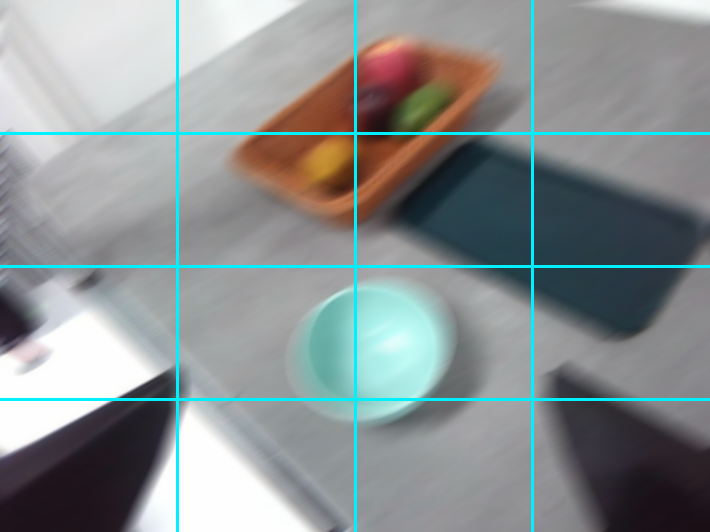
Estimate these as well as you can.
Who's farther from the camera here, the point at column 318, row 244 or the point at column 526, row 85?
point at column 526, row 85
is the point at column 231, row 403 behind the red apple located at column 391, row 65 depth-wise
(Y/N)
N.
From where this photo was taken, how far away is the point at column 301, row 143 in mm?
625
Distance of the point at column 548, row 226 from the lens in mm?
497
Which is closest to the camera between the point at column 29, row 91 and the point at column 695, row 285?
point at column 695, row 285
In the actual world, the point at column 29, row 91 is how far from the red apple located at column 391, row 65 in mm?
1089
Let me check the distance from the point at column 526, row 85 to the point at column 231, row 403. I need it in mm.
528
